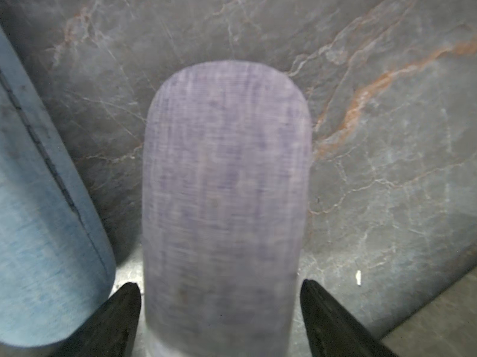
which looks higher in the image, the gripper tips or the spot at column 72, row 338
the gripper tips

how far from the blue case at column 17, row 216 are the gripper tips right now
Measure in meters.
0.085

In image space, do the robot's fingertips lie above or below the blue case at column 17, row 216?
below

